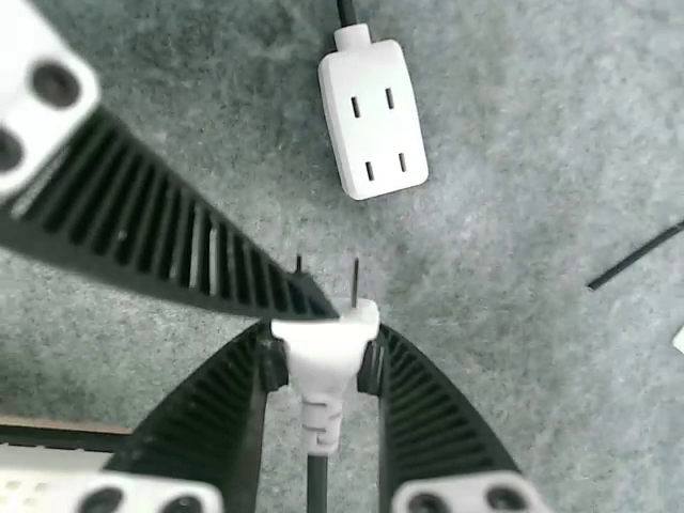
Input: How do the grey mat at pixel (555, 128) and the white two-prong plug compare, which is closer to the camera? Use a full sentence.
Output: The grey mat and the white two-prong plug differ in depth, and the closer of them is the white two-prong plug.
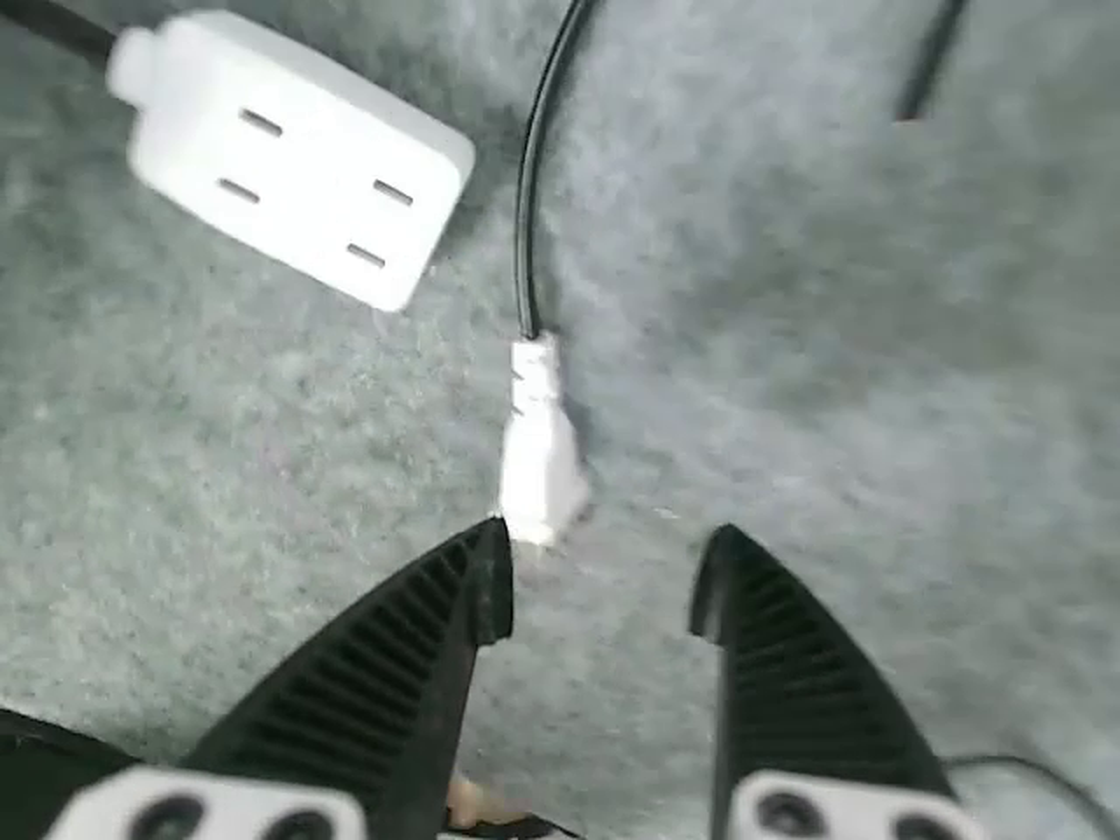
Input: How do the outlet socket and the white plug compare, which is closer to the camera? Use a full sentence.
Output: The outlet socket and the white plug differ in depth, and the closer of them is the outlet socket.
